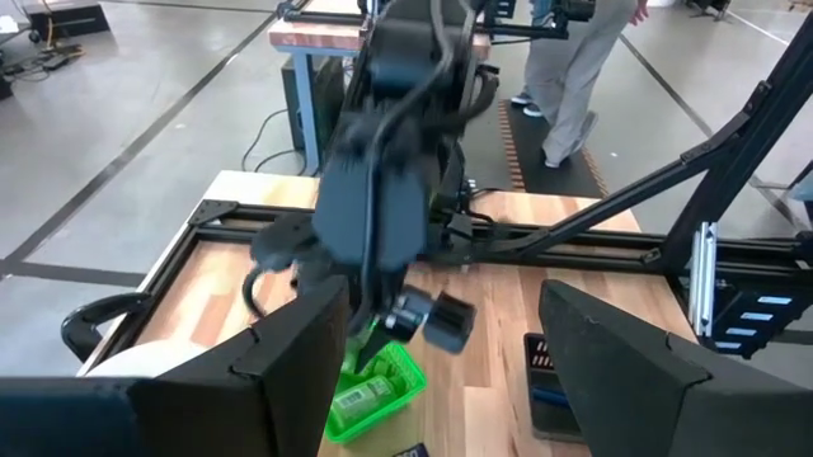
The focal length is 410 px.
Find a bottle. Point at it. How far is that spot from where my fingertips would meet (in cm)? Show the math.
Where the fingertips would meet: at (447, 304), depth: about 11.0 cm
Bottle: at (371, 395), depth: about 43.0 cm
Forward = object depth - fingertip depth = 43.0 - 11.0 = 32.0 cm
Right of the fingertips: about -4.9 cm
Down from the fingertips: about 15.2 cm
Distance = sqrt(forward^2 + right^2 + down^2) = sqrt(32.0^2 + (-4.9)^2 + 15.2^2) = 35.8 cm
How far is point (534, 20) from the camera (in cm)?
158.9
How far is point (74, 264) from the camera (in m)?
1.731
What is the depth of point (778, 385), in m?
0.057
